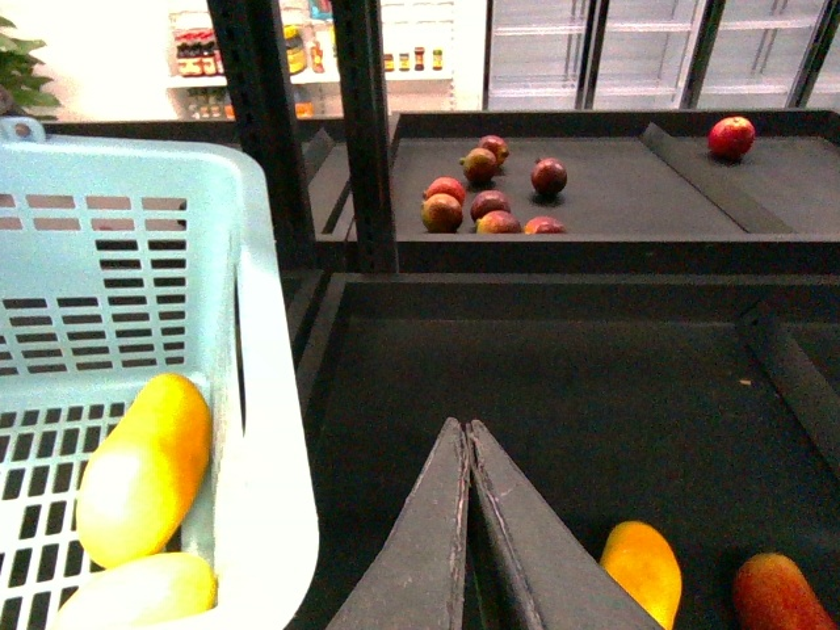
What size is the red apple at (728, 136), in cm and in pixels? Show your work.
Real span ≈ 9.6 cm
Endpoints: (716, 123), (745, 153)
Span in the image = √((745 − 716)² + (153 − 123)²) = 42 px
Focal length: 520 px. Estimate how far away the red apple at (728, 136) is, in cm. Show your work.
Depth = focal length × real span ÷ span in the image = 520 × 9.6 ÷ 42 = 118.9 cm
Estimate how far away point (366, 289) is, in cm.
79.6
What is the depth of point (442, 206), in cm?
97.1
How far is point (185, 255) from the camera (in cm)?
34.3
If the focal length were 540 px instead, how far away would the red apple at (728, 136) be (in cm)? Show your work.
Depth = focal length × real span ÷ span in the image = 540 × 9.6 ÷ 42 = 123.4 cm
